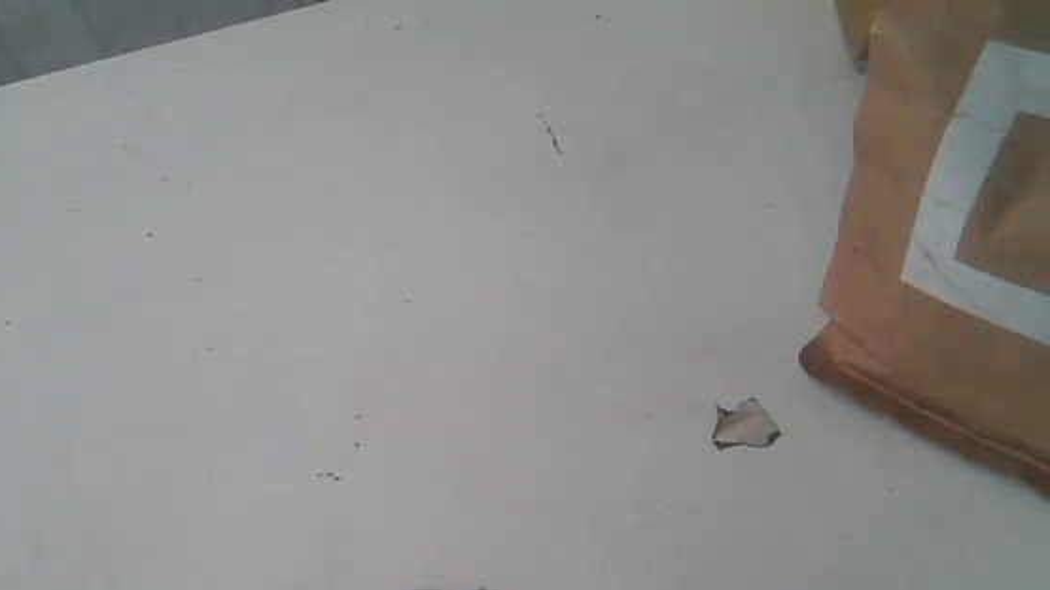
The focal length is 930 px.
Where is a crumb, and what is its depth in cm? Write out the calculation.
Location: (746, 426)
Edge pixels: (715, 424), (773, 421)
Apparent size = sqrt((773 - 715)^2 + (424 - 421)^2) = 58 px
Physical size: about 1.9 cm
Distance from the camera = focal length * physical size / apparent size = 930 * 1.9 / 58 = 30.5 cm
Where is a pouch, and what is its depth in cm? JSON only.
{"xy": [956, 248], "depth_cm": 24.6}
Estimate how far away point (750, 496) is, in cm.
29.2
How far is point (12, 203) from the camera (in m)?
0.539
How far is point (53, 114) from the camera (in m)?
0.620
